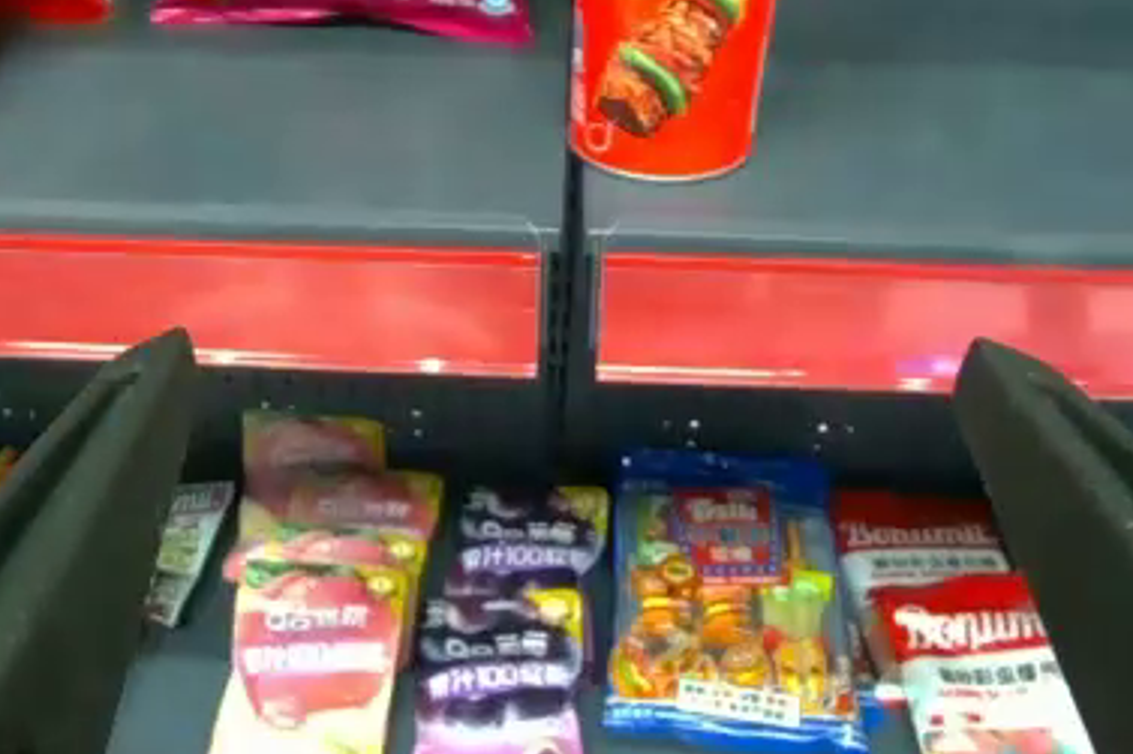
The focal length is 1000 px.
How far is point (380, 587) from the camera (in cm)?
64.7
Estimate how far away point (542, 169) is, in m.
0.344
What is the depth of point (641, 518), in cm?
69.9
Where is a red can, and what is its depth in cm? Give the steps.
Position in the image: (683, 7)
Endpoints: (574, 12), (769, 20)
Size in the image = sqrt((769 - 574)^2 + (20 - 12)^2) = 195 px
Real size ≈ 6.2 cm
Distance = focal length * real size / size in the image = 1000 * 6.2 / 195 = 31.8 cm
